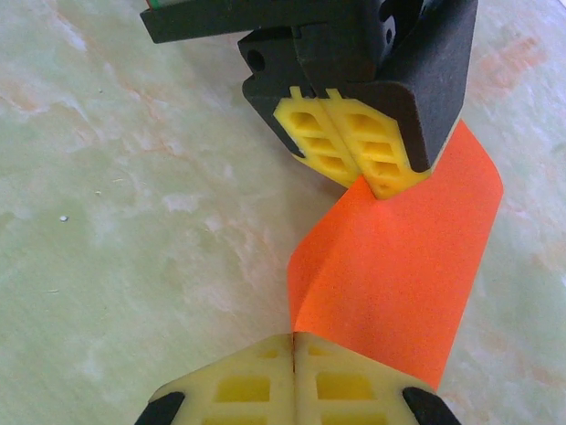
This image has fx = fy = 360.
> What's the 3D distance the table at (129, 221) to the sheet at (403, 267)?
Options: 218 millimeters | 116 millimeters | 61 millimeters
116 millimeters
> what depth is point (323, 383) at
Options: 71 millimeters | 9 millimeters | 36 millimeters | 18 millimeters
71 millimeters
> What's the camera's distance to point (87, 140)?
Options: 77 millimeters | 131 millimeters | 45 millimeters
131 millimeters
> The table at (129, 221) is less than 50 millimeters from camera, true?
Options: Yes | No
No
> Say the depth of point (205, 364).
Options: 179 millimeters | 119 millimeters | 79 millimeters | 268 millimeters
119 millimeters
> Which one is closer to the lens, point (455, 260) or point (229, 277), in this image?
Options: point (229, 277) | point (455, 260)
point (229, 277)
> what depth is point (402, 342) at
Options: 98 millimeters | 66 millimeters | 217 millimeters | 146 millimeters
146 millimeters
